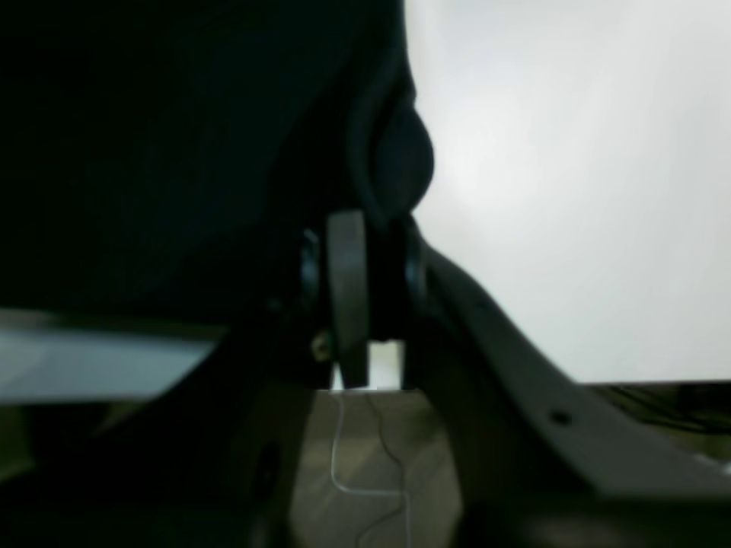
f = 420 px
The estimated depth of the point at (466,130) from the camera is 0.161 m.
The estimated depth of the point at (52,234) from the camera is 0.135 m.
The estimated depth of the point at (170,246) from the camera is 0.139 m.
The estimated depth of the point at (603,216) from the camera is 0.185 m.
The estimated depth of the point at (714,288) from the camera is 0.209 m.
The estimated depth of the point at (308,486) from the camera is 1.009 m.
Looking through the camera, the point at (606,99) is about 0.174 m away.
